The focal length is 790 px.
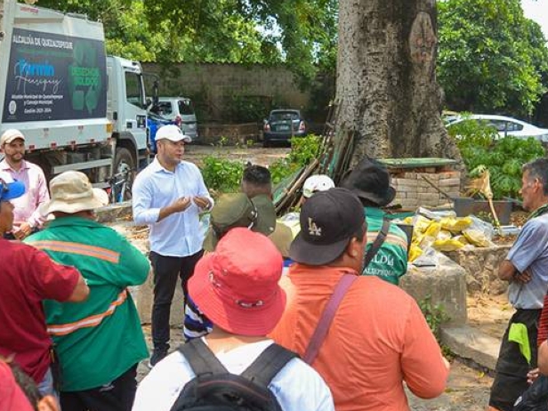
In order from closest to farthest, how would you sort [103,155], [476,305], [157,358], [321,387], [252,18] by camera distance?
[321,387] < [157,358] < [476,305] < [103,155] < [252,18]

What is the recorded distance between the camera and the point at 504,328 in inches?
268

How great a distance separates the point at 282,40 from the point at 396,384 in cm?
2533

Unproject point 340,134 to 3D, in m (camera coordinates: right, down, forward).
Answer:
(0.84, -0.89, 9.94)

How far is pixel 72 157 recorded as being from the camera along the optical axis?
520 inches

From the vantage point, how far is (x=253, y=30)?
31104 mm

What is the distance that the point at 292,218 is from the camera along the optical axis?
24.4ft

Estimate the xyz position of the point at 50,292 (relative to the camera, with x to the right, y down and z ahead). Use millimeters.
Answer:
(-921, 357, 3273)

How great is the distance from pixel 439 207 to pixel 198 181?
404 cm

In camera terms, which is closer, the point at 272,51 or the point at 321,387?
the point at 321,387

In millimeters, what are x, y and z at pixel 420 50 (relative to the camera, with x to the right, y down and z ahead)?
(1806, -1915, 9717)

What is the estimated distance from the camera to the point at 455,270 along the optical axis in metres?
6.62

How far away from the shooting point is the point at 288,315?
268 cm

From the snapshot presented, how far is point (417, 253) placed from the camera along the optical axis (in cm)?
720

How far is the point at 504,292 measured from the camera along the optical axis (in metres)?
7.94

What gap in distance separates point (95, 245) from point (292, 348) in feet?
4.31

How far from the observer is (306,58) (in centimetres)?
2858

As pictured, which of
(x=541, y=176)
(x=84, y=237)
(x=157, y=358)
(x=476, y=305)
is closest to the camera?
(x=84, y=237)

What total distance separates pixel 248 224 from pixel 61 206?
38.6 inches

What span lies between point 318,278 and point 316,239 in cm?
14

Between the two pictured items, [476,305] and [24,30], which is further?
[24,30]

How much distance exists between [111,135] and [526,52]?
57.7ft

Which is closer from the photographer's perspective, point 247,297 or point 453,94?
point 247,297
